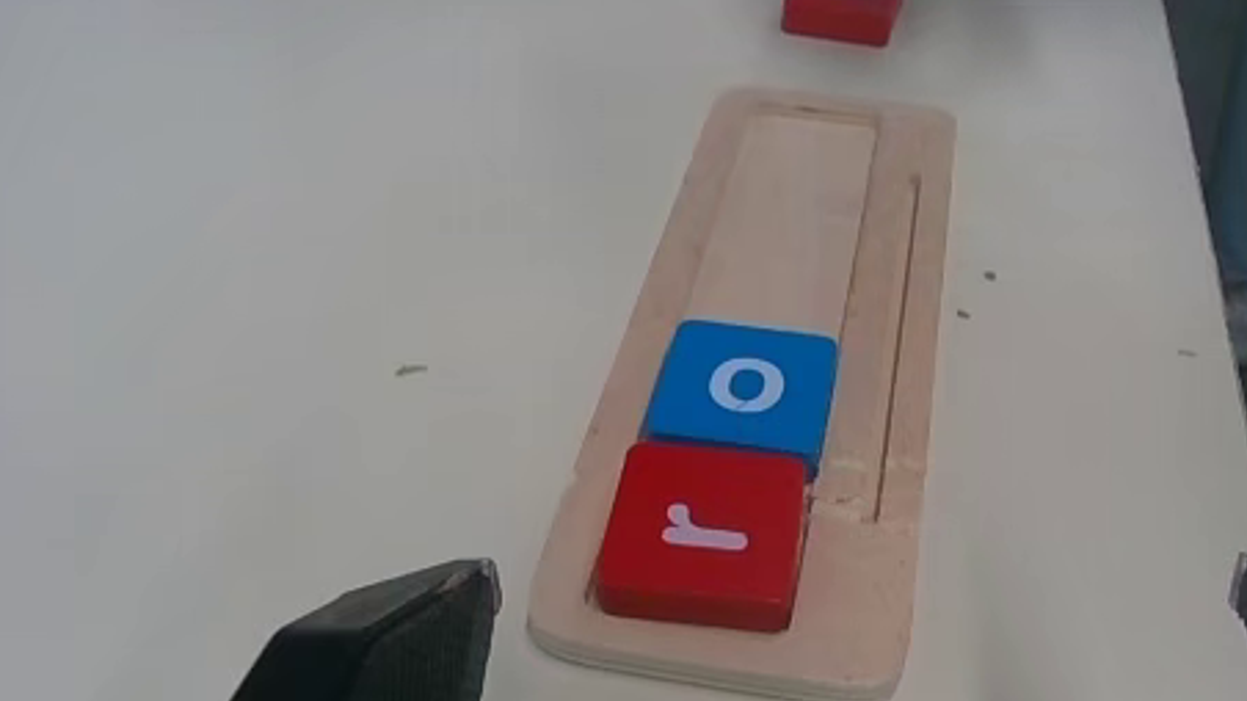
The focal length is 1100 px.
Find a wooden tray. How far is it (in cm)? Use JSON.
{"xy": [809, 216], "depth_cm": 25.2}
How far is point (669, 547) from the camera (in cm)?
17.6
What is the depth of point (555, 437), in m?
0.21
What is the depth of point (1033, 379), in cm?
22.4
